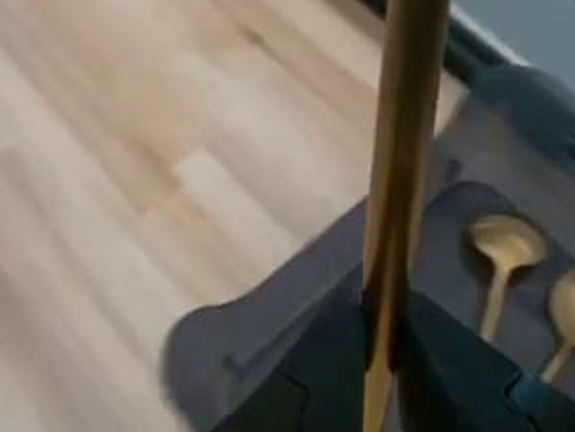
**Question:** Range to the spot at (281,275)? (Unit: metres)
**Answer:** around 0.307 metres

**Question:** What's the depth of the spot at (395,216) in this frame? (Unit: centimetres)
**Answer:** around 8.6 centimetres

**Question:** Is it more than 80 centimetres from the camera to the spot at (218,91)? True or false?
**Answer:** false

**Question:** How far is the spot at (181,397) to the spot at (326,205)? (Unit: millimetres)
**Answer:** around 139 millimetres

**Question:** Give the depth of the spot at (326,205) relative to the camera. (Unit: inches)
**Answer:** around 12.9 inches

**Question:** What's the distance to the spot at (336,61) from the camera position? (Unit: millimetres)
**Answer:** around 365 millimetres

